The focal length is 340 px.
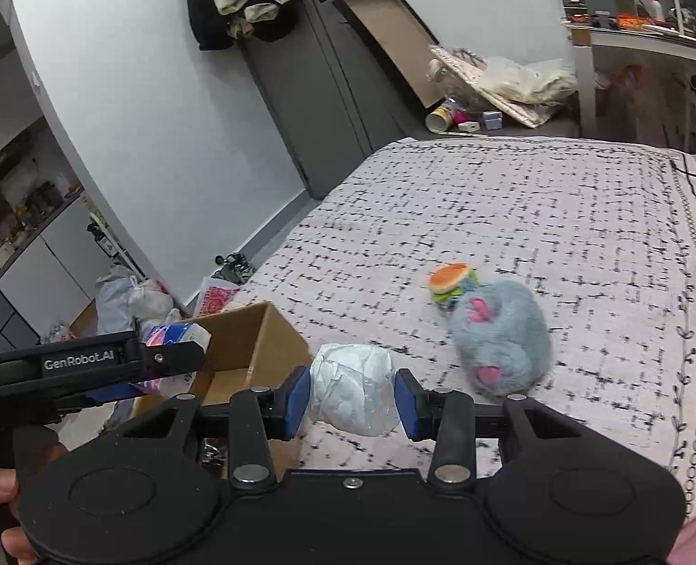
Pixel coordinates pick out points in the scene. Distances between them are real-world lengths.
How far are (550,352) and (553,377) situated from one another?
0.84 inches

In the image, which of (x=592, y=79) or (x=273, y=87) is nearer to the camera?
(x=592, y=79)

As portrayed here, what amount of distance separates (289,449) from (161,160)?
1.296m

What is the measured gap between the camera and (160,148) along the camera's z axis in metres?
1.147

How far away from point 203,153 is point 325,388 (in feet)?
4.757

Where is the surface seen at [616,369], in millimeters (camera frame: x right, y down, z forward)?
(217, 69, 208)

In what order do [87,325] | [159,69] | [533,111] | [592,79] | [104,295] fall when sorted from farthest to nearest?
1. [87,325]
2. [104,295]
3. [159,69]
4. [533,111]
5. [592,79]

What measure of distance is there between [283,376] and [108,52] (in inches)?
55.07

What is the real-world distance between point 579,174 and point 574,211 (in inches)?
4.16

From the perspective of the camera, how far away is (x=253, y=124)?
1.469 m

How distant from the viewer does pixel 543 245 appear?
0.345 m

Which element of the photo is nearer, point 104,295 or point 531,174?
point 531,174

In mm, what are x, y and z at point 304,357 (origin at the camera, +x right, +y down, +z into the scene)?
(-44, 76, 341)

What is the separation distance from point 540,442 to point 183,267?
146.4cm

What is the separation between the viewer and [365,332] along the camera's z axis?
36.8 cm

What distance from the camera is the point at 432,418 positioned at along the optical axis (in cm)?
8.9

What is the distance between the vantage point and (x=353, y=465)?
0.856ft

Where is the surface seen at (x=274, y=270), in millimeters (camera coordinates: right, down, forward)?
(-114, -20, 527)

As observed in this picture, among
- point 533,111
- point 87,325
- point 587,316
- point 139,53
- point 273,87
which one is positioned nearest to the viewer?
point 587,316

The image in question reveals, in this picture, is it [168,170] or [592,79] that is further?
[168,170]

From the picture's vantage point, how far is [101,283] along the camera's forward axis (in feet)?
4.217

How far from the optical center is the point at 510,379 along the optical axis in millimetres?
209

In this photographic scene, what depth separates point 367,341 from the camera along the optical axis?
0.361 metres
